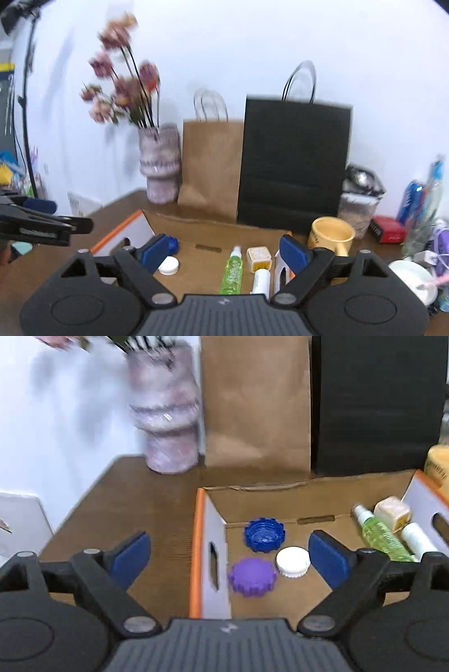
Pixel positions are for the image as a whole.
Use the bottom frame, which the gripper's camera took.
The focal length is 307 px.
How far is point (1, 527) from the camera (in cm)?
90.2
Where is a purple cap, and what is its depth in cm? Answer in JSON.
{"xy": [253, 576], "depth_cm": 32.7}
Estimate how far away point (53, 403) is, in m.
0.671
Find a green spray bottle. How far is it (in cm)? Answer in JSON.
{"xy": [381, 535], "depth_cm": 35.0}
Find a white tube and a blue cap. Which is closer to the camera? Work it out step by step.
White tube: at (416, 536), depth ~ 34.4 cm
Blue cap: at (264, 535), depth ~ 38.5 cm
Compare the depths: 34.4 < 38.5
Answer: white tube
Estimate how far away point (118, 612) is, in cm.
6.3
